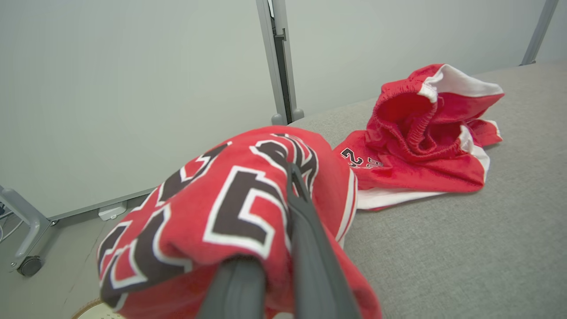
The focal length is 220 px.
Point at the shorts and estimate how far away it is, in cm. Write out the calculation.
Pixel: (421, 146)
Endpoints: (410, 74), (433, 195)
Span in pixels = sqrt((433 - 410)^2 + (195 - 74)^2) = 123 px
Real span: about 13.7 cm
Distance from the camera = focal length * real span / span in pixels = 220 * 13.7 / 123 = 24.5 cm
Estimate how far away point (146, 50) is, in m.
0.564
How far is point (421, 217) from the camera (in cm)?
22.6
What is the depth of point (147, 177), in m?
0.775
